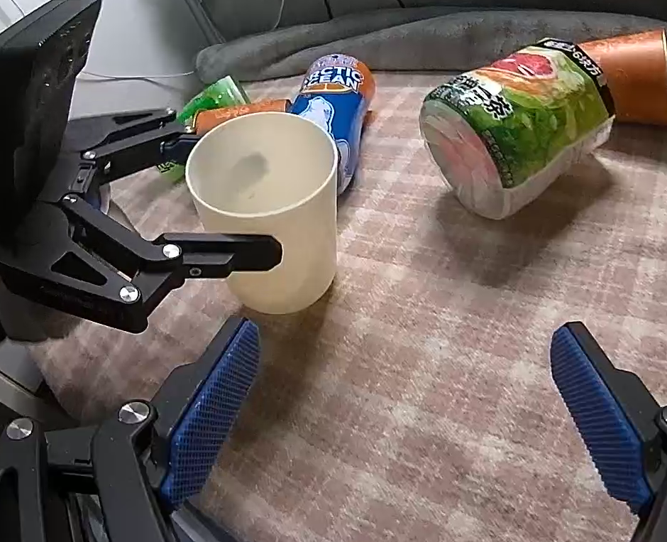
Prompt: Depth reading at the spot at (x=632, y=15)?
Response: Around 23.7 centimetres

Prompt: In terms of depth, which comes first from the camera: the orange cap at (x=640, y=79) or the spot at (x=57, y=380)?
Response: The orange cap at (x=640, y=79)

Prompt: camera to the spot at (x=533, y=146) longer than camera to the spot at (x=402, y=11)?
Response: No

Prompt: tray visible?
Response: No

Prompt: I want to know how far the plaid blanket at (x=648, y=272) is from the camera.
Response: Around 18.7 centimetres

